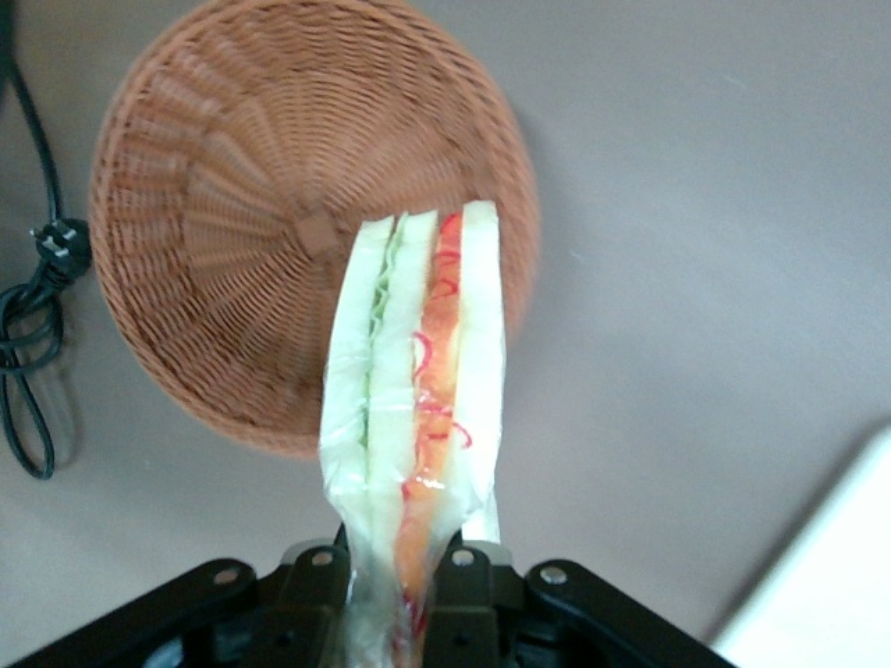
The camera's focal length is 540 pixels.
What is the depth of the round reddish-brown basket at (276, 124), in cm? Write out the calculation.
Real size ≈ 28.8 cm
Edges: (116, 318), (493, 84)
Apparent size = √((493 − 116)² + (318 − 84)²) = 444 px
Distance from the camera = focal length × real size ÷ apparent size = 540 × 28.8 ÷ 444 = 35.0 cm
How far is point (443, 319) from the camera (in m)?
0.14
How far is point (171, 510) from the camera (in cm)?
45.3
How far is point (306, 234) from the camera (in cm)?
38.0
